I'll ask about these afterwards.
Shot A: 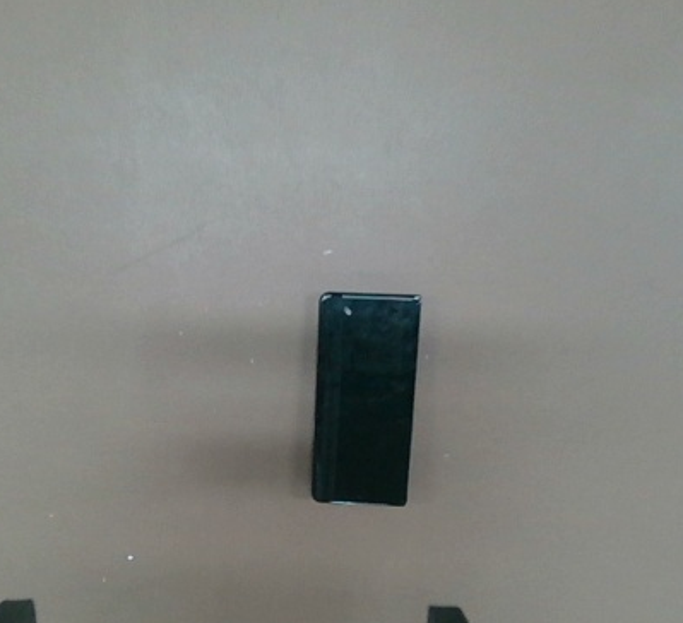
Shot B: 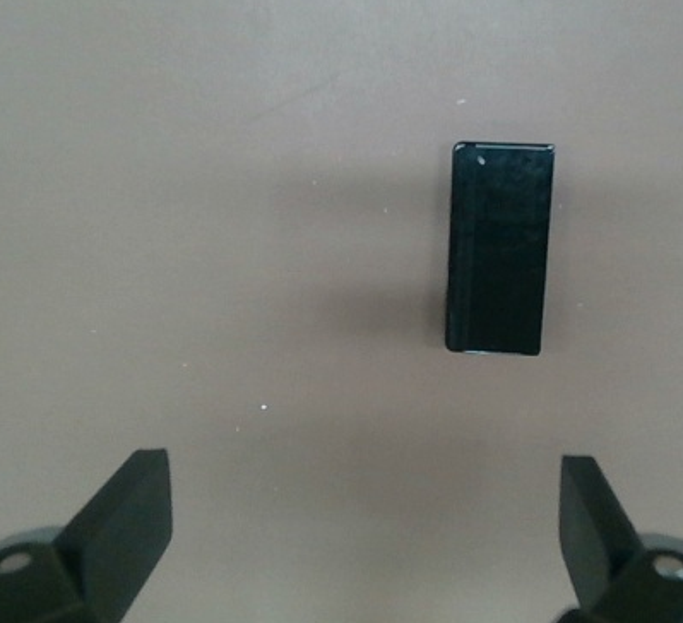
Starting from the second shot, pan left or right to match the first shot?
right
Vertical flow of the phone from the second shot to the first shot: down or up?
down
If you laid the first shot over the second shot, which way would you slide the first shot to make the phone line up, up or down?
up
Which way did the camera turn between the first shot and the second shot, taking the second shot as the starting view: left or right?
right
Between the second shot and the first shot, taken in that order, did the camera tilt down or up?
up
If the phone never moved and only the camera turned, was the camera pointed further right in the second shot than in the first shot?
no
